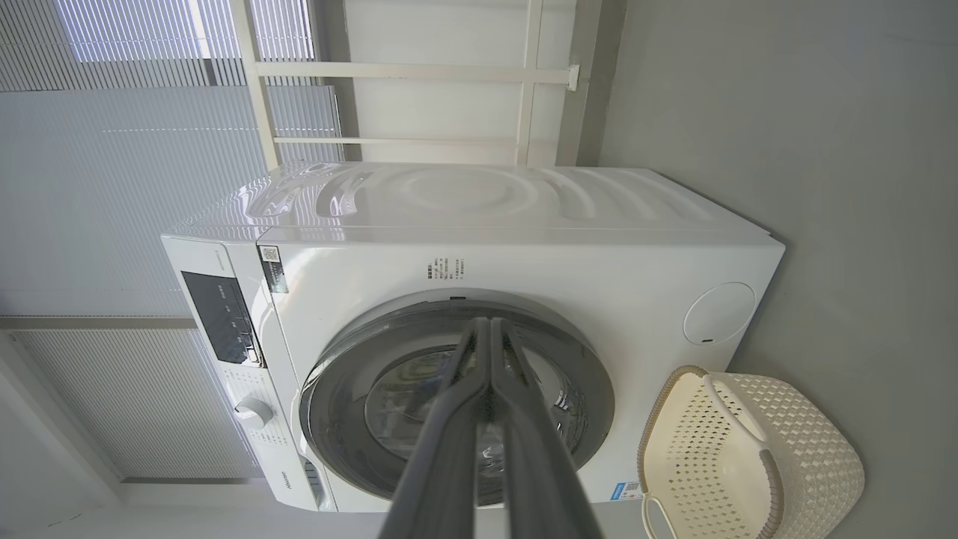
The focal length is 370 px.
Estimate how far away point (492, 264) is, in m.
0.445
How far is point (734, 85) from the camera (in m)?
0.566
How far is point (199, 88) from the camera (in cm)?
102.6
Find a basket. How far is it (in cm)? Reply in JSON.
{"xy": [783, 474], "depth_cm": 34.7}
